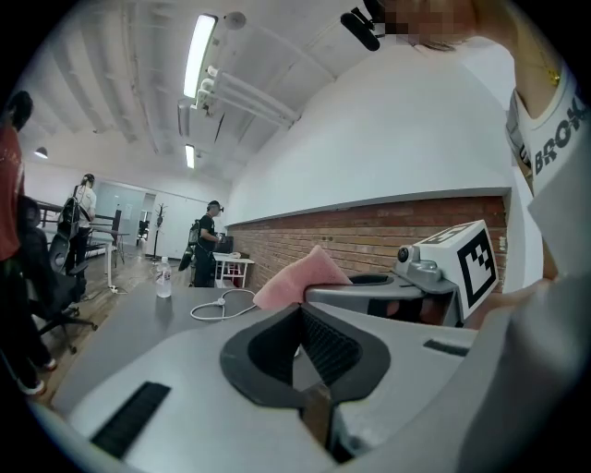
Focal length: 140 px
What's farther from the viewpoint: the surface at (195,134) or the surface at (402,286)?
I think the surface at (195,134).

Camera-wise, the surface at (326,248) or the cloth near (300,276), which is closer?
The cloth near (300,276), I think.

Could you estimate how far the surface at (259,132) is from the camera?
It's 93.4 inches away.

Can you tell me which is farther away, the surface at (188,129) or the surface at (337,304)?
My answer is the surface at (188,129).

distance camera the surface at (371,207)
Approximately 33.8 inches.

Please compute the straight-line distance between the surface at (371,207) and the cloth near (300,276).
Estimated: 35.8 inches.

